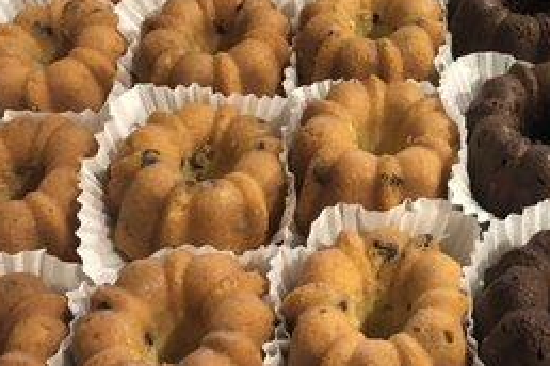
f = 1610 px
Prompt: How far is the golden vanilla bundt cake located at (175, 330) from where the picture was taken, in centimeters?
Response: 49.1

